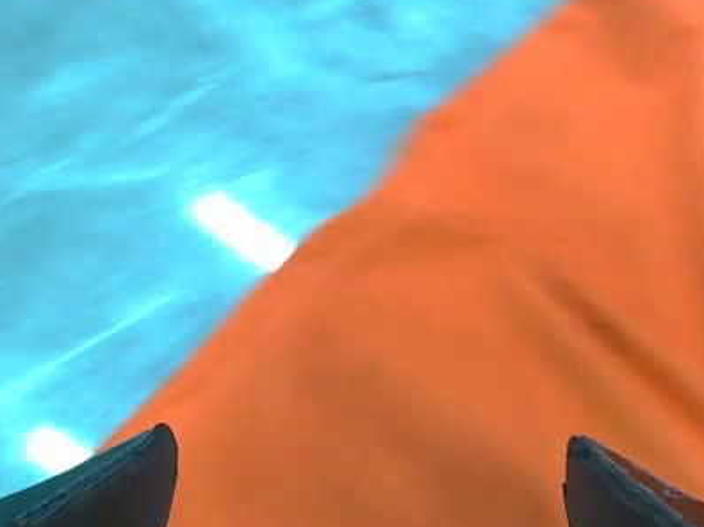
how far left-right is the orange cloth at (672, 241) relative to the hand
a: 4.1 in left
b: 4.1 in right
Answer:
b: 4.1 in right
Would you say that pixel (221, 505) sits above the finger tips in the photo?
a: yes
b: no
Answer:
b: no
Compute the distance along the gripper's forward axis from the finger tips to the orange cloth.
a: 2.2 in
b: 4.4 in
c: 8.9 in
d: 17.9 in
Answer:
b: 4.4 in
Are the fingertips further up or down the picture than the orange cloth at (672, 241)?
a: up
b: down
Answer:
b: down
